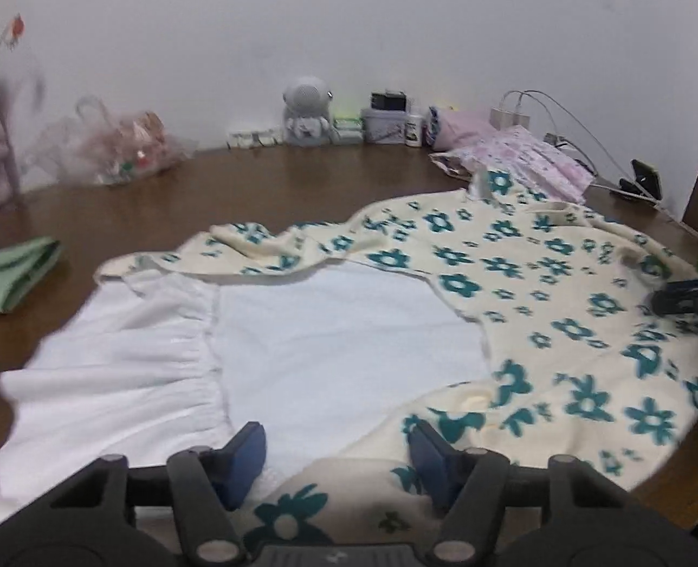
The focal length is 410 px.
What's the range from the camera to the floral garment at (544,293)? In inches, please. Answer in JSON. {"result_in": 10.4}
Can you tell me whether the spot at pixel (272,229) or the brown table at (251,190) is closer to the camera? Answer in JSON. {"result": "spot at pixel (272,229)"}
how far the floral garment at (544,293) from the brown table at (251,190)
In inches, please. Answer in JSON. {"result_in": 13.5}
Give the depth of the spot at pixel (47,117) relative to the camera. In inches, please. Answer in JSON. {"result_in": 23.1}
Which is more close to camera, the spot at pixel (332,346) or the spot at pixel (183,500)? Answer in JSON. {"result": "spot at pixel (183,500)"}
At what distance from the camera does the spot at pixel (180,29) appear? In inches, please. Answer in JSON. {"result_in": 23.2}
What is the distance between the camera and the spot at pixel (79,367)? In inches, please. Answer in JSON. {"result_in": 6.8}
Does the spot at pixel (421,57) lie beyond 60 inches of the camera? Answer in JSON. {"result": false}
